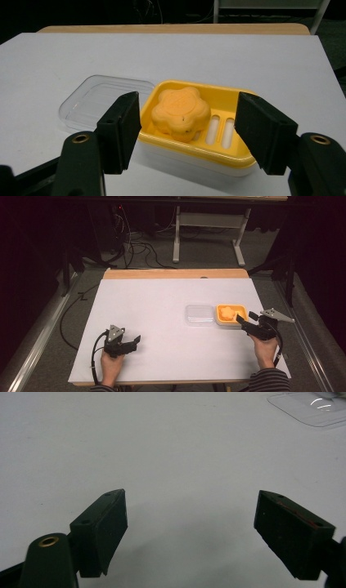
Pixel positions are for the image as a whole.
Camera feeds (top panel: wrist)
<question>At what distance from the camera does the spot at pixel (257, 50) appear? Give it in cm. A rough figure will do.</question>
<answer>31cm</answer>
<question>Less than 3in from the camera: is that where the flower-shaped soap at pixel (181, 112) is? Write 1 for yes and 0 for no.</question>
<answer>0</answer>
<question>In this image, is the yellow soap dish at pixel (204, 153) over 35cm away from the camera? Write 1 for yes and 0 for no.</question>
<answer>0</answer>
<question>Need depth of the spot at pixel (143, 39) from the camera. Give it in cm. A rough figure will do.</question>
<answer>40cm</answer>
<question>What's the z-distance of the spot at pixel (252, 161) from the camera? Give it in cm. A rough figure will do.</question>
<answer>15cm</answer>
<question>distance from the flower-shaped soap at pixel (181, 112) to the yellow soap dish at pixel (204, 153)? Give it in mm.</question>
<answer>46mm</answer>
